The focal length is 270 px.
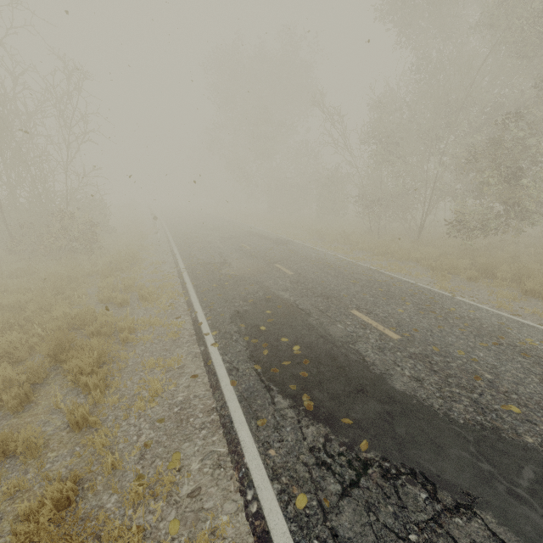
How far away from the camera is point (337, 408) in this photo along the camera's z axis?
3986 mm

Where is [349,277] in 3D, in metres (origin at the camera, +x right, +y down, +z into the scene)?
(2.84, 0.20, 9.81)

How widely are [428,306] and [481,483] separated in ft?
16.4

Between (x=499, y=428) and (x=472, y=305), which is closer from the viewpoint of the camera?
(x=499, y=428)

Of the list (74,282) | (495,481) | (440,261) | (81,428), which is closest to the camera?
(495,481)

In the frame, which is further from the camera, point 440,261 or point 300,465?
point 440,261

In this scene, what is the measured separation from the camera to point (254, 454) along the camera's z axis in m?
3.39

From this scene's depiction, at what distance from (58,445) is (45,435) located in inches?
13.1

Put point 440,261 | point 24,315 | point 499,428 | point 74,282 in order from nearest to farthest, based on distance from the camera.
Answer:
point 499,428 → point 24,315 → point 74,282 → point 440,261

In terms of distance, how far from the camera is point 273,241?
55.1ft

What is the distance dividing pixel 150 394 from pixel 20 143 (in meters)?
16.4

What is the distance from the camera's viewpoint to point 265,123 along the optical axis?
25.9 m

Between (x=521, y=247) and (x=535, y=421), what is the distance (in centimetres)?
1478

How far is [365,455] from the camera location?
3.29 meters

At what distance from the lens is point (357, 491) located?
2.91 meters

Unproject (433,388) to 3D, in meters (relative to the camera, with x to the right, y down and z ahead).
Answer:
(2.56, 1.85, 4.30)

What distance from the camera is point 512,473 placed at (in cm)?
302

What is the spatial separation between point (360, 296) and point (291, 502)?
19.4 ft

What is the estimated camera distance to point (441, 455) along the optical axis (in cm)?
324

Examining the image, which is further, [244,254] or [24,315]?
[244,254]

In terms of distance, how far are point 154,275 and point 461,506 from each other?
11017mm

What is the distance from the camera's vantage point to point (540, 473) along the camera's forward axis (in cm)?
300
